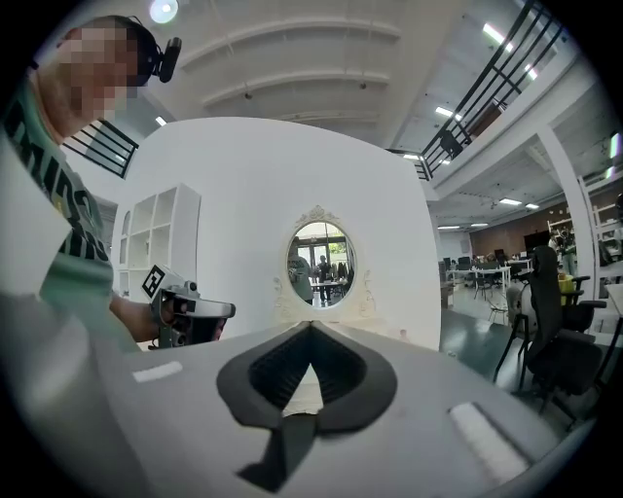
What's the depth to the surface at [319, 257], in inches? 35 inches
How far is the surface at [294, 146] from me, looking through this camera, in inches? 38 inches
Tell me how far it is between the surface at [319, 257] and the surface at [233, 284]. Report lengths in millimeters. 558 millimeters
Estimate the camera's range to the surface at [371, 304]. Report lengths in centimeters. 80 centimeters
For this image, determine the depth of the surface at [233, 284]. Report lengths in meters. 0.83 meters
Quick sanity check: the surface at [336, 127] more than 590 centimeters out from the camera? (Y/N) N
